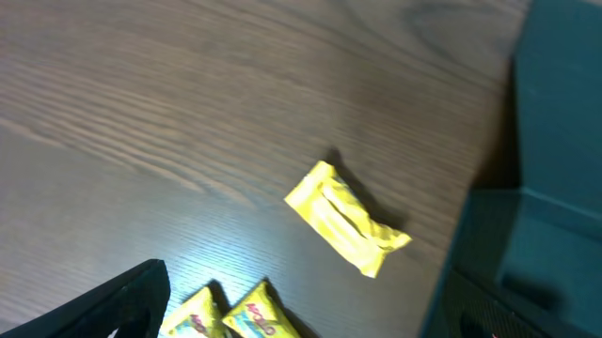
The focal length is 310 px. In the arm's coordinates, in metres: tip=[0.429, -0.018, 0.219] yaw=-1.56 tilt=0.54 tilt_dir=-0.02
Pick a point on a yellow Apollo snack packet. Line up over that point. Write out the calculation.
Yellow Apollo snack packet: at (321, 198)
Spot straight below the gripper: (298, 219)
Gap right in the picture ≈ 0.021 m
Gap up in the picture ≈ 0.023 m
Picture right, in the arm's axes = (cos(yaw), sin(yaw)) = (cos(-1.56), sin(-1.56)) = (0.011, -1.000)
Picture up, in the arm's axes = (-sin(yaw), cos(yaw)) = (1.000, 0.011)
Move = gap right × picture right + gap up × picture up = 0.021 × (0.011, -1.000) + 0.023 × (1.000, 0.011) = (0.023, -0.021) m
Goal = tip + move = (0.429, -0.018) + (0.023, -0.021) = (0.452, -0.039) m
Length of the move = √(0.023² + (-0.021)²) = 0.031 m
Already lined up (within 0.02 m)? 0.031 ≥ 0.02, so no
